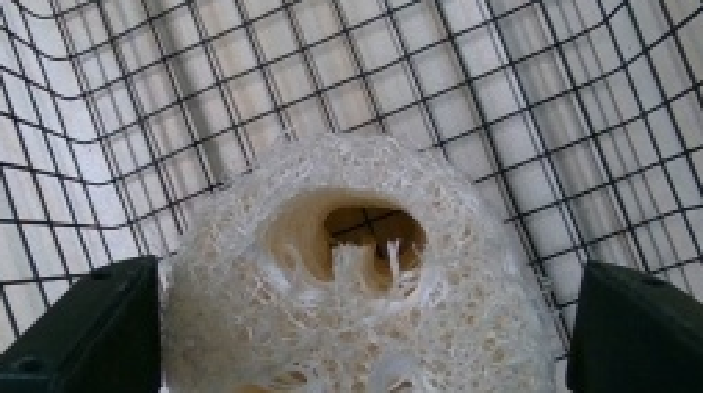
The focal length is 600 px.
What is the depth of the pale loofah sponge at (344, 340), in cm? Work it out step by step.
True size ≈ 5.2 cm
Endpoints: (168, 372), (538, 305)
Size in the image = sqrt((538 - 168)^2 + (372 - 305)^2) = 376 px
Distance from the camera = focal length * true size / size in the image = 600 * 5.2 / 376 = 8.3 cm
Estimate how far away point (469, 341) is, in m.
0.08
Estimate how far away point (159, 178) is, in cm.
17.5
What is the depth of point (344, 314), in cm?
8.8
